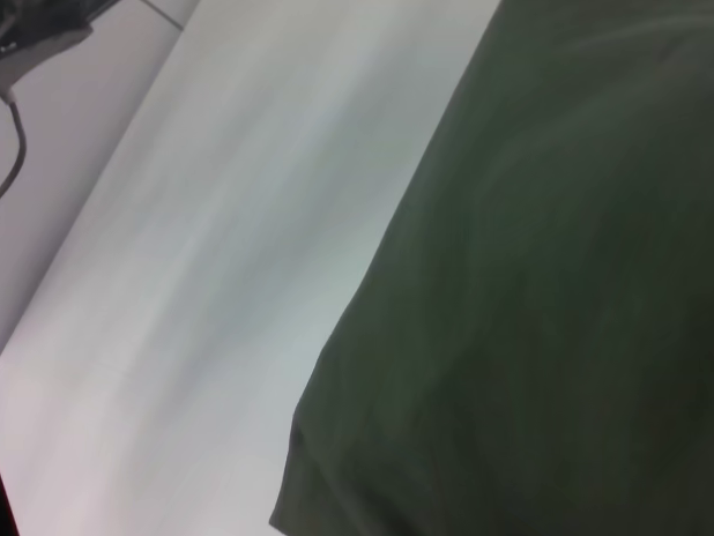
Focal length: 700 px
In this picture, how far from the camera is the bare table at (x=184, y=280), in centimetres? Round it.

Around 49 cm.

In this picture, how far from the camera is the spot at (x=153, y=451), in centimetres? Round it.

Around 41 cm.

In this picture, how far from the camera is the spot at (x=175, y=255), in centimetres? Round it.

Around 52 cm.

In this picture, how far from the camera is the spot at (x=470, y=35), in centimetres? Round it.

Around 36 cm.

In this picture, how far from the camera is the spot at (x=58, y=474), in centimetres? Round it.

Around 50 cm.

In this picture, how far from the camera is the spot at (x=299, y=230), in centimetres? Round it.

Around 40 cm.

